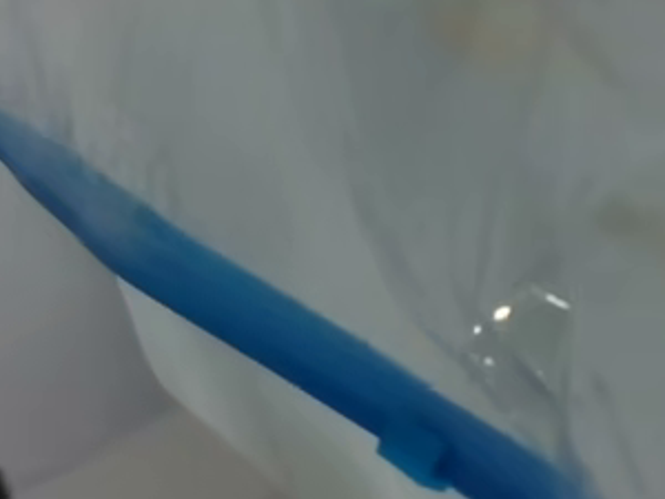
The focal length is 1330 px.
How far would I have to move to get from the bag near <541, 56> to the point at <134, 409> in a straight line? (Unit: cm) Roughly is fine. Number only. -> 78
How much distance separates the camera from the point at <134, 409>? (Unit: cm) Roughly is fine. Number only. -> 105
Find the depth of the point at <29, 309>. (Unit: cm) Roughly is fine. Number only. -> 94
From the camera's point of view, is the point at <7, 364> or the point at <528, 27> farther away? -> point at <7, 364>
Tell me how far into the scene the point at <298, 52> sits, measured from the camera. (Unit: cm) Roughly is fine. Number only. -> 43
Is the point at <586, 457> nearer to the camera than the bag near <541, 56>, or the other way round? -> bag near <541, 56>
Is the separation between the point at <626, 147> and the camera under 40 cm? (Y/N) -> Y
